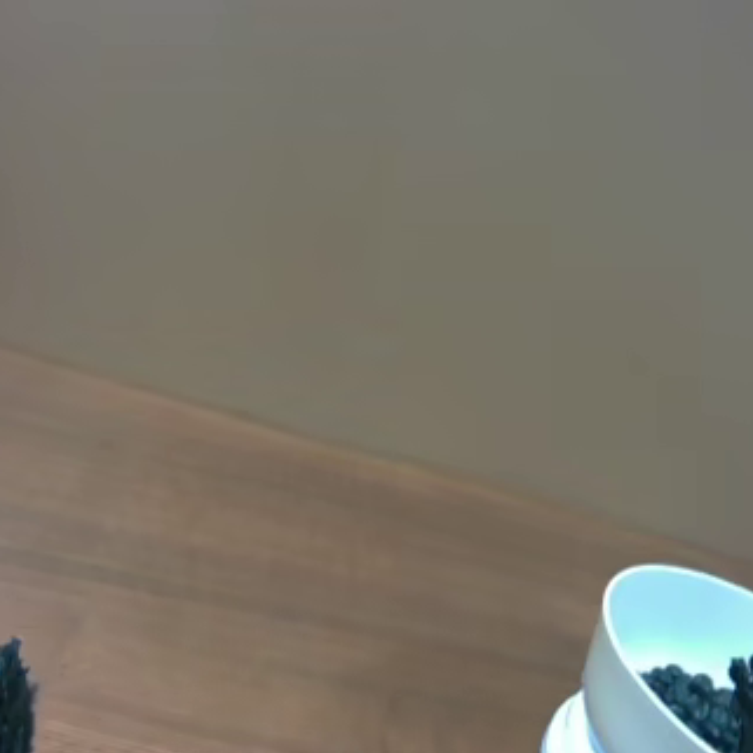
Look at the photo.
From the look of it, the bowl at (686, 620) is 426 mm from the camera.
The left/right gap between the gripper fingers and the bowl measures 158 mm right.
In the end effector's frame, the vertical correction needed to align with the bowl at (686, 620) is 214 mm down.
